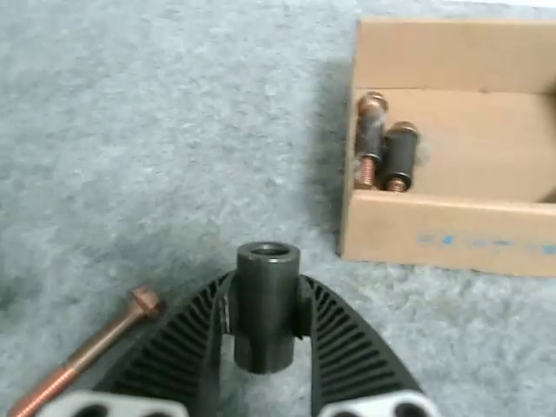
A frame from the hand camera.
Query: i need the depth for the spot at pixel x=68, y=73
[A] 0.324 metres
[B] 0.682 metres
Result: [A] 0.324 metres
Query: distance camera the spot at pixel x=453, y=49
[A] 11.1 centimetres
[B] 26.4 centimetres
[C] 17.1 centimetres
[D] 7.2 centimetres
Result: [B] 26.4 centimetres
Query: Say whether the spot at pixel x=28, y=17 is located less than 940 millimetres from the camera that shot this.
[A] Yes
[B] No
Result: [A] Yes
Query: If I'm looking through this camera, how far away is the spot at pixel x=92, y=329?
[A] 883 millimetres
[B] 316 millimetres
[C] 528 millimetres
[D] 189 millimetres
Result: [D] 189 millimetres
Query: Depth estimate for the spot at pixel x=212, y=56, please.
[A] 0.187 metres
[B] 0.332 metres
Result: [B] 0.332 metres
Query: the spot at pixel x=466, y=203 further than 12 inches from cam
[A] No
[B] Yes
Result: [A] No
